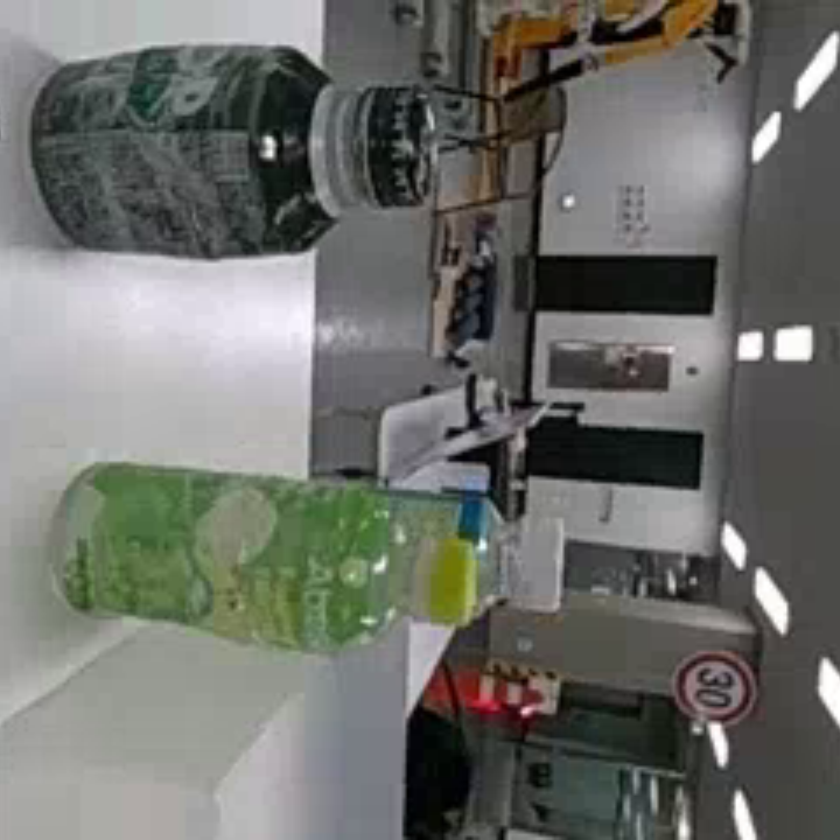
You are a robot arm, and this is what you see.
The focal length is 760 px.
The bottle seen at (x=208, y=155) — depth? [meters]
About 0.233 meters
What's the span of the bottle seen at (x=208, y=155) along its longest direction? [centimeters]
About 13.5 centimeters
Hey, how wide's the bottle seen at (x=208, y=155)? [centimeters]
About 6.6 centimeters
